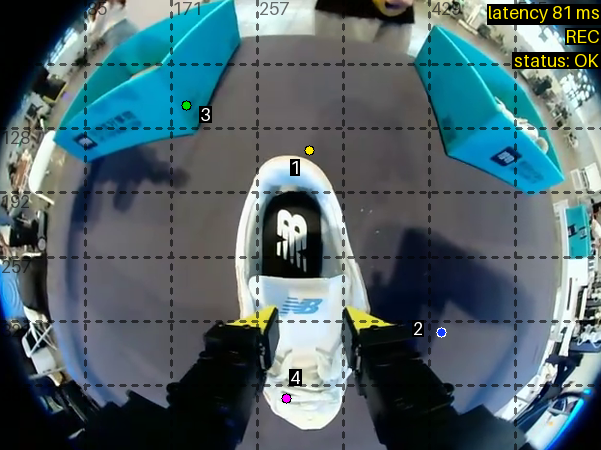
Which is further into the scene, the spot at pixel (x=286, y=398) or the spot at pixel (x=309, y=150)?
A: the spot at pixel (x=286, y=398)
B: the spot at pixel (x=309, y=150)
B
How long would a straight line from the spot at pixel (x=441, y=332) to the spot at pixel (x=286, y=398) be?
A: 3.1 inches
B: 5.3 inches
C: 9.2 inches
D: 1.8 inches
C
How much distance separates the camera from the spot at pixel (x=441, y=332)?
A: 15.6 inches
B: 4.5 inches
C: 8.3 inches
C
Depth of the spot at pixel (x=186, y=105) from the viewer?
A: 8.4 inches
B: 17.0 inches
A
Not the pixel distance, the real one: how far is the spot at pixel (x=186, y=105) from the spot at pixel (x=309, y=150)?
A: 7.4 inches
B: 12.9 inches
A
